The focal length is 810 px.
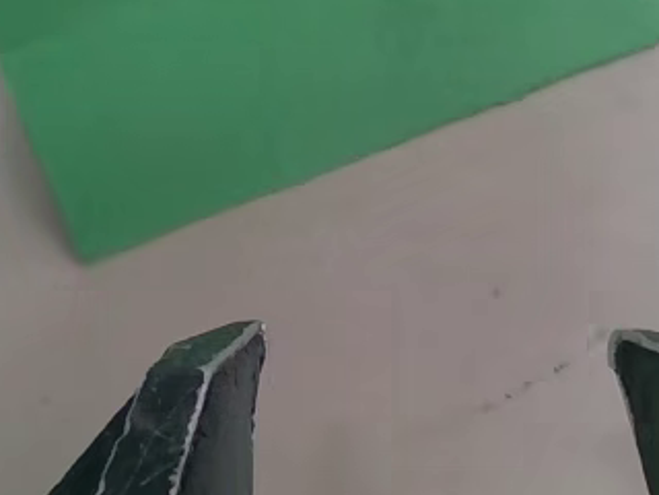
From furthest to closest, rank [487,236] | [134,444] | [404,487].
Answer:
[487,236]
[404,487]
[134,444]

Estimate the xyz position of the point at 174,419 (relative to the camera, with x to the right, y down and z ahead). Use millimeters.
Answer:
(-13, 15, 72)

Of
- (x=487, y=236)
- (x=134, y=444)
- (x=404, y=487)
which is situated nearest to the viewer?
(x=134, y=444)

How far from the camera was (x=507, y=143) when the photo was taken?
0.17 metres

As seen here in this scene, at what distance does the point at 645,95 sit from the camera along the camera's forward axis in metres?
0.17

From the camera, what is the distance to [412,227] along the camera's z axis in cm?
15.6

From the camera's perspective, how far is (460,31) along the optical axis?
17.7cm

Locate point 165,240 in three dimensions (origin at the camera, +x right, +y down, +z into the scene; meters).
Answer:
(-0.030, -0.001, 0.152)

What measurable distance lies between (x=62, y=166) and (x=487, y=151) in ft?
0.27

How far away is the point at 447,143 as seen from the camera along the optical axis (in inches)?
6.53

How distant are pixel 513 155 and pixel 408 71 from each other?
29mm

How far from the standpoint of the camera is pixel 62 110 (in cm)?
16.2

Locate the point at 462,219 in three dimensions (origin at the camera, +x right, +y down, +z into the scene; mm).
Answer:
(26, -5, 158)

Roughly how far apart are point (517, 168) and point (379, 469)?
6.9 cm

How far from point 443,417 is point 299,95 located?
7.2cm

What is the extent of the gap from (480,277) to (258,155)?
0.05m

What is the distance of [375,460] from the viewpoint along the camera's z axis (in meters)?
0.13

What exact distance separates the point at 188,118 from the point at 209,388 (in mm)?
96

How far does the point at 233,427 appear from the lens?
0.268 ft

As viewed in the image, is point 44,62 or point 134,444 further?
point 44,62

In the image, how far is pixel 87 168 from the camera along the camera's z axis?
0.16 meters

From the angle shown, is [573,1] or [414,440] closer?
[414,440]
